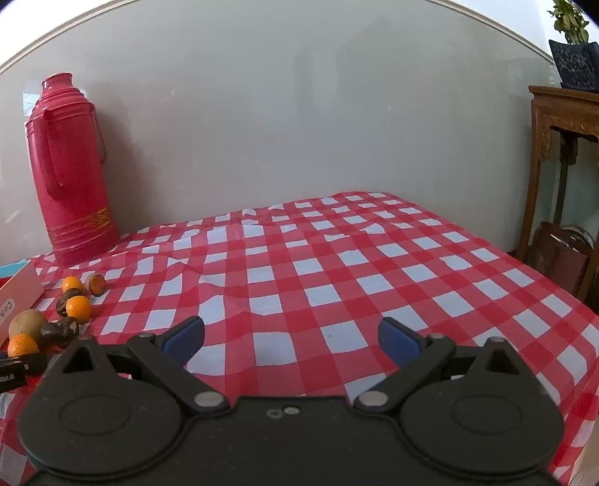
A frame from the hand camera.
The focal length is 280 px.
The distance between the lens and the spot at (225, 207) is 573 millimetres.
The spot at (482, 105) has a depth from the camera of 580 millimetres.
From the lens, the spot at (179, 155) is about 512 millimetres away.
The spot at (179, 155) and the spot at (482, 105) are 815 millimetres apart.
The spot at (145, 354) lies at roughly 73 millimetres from the camera.
